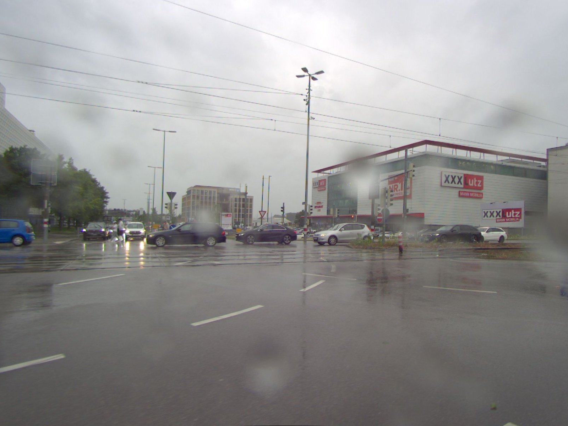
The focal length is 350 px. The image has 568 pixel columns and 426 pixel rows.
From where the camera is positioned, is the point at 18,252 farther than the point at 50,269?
Yes

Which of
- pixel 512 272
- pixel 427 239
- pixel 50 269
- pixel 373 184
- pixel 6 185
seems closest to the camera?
pixel 50 269

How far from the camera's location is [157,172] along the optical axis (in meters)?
26.9

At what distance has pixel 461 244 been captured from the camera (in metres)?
23.5

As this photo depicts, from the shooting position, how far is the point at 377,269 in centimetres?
2149

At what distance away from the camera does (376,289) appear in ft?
70.7

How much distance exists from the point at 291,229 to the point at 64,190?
37.9m

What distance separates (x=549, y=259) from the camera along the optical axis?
13440mm

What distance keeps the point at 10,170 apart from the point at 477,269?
5175cm

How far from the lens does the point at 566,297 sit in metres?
14.1

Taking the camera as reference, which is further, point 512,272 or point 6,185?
point 6,185

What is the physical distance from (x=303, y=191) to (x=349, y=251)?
34.9 ft

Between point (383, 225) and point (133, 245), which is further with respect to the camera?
point (133, 245)

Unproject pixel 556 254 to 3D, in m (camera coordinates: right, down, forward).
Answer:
(11.05, 1.61, 14.08)

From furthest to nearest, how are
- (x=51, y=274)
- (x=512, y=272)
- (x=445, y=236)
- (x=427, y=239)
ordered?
(x=445, y=236), (x=427, y=239), (x=512, y=272), (x=51, y=274)

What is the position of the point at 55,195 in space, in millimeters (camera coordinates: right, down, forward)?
(-29814, -2227, 45812)

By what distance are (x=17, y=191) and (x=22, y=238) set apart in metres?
29.9

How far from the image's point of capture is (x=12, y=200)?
141 feet

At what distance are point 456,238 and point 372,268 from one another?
7.63 meters

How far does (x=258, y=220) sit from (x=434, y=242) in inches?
741

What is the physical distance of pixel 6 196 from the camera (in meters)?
43.1

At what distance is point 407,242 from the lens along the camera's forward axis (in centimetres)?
2225

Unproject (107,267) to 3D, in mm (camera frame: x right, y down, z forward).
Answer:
(-4788, 1430, 9480)
